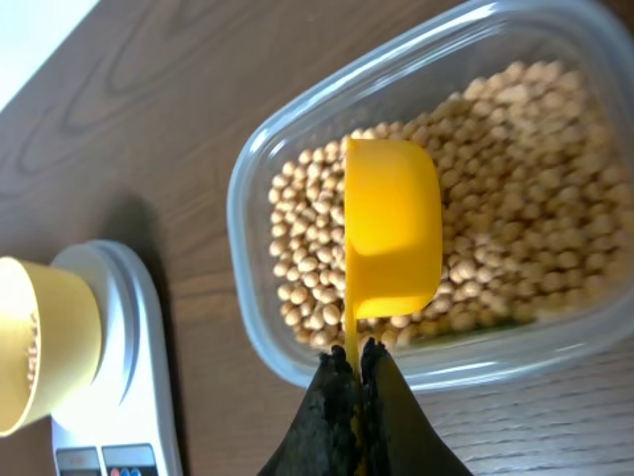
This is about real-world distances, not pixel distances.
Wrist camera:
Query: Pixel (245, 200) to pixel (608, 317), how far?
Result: ~0.146 m
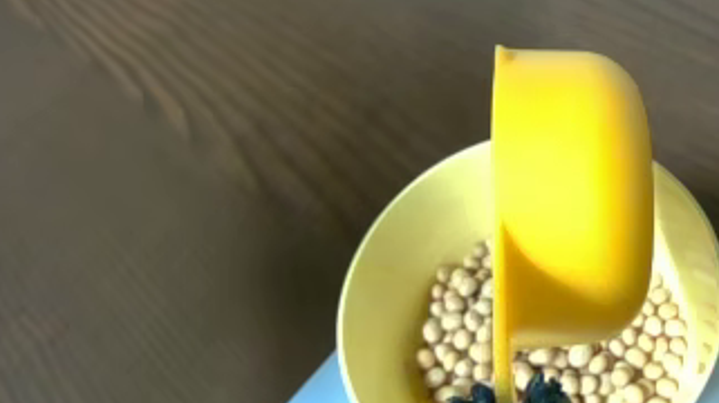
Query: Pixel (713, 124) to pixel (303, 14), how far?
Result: ~0.269 m
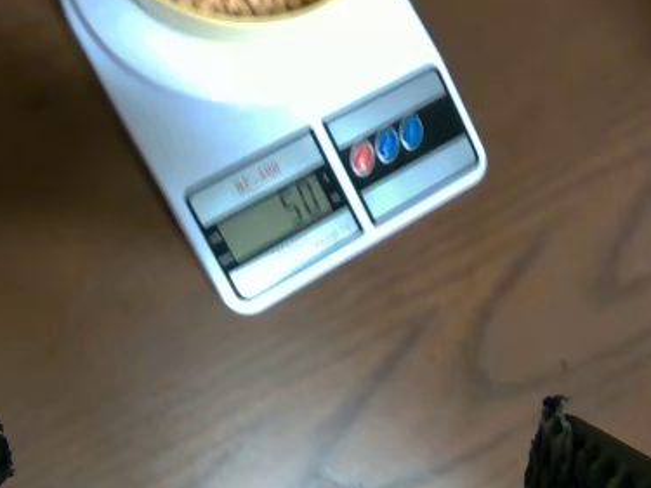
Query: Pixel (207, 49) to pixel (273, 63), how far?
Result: ~0.030 m
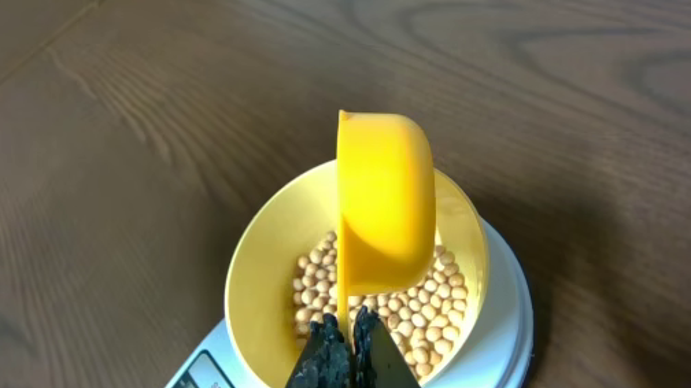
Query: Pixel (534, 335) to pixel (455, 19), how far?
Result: ~0.282 m
